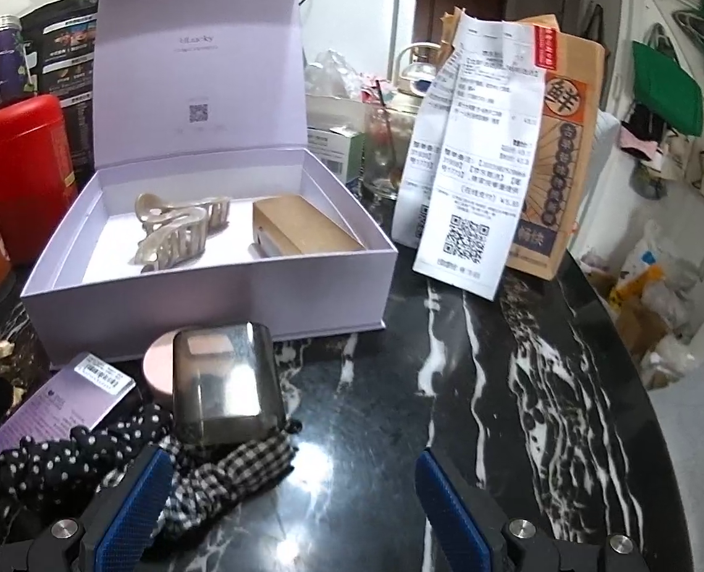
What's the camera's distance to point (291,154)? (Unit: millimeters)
380 millimeters.
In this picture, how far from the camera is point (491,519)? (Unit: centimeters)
7.3 centimeters.
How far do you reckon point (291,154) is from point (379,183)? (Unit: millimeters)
121 millimeters.
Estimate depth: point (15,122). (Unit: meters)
0.197 meters.
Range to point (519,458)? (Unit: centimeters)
18.2 centimeters.
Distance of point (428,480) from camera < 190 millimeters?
Yes.
